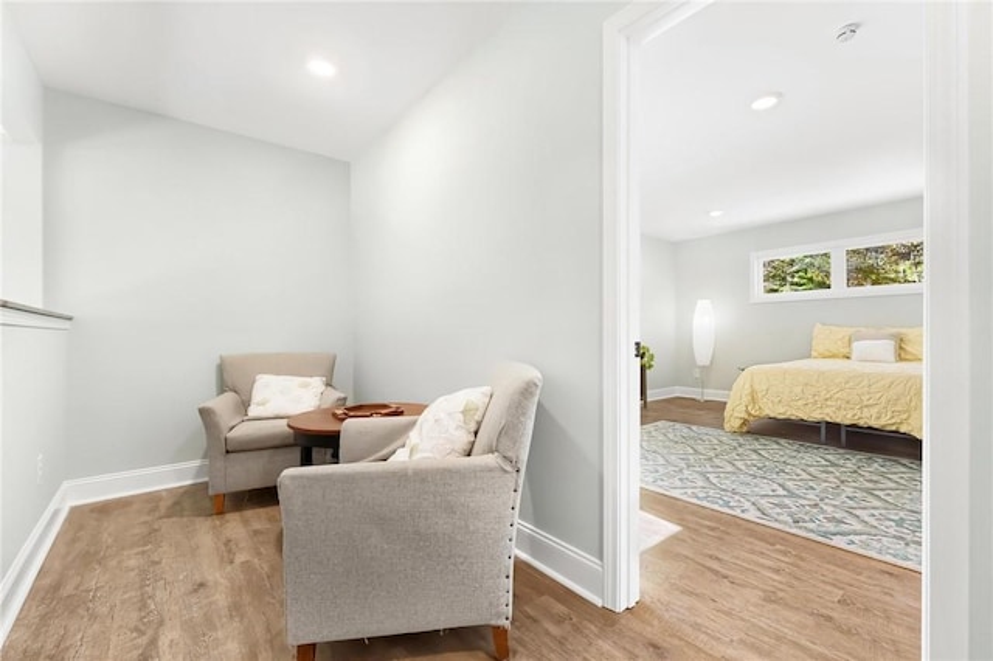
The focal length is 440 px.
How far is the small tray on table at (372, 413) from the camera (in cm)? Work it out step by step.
Edge pixels: (332, 414), (402, 408)
True span ≈ 38.1 cm
Span in the image = √((402 - 332)² + (414 - 408)²) = 70 px
Depth = focal length · true span / span in the image = 440 · 38.1 / 70 = 239.5 cm
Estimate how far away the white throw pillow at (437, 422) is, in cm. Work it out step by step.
Edge pixels: (388, 460), (491, 387)
True span ≈ 45.9 cm
Span in the image = √((491 - 388)² + (460 - 387)²) = 126 px
Depth = focal length · true span / span in the image = 440 · 45.9 / 126 = 160.3 cm
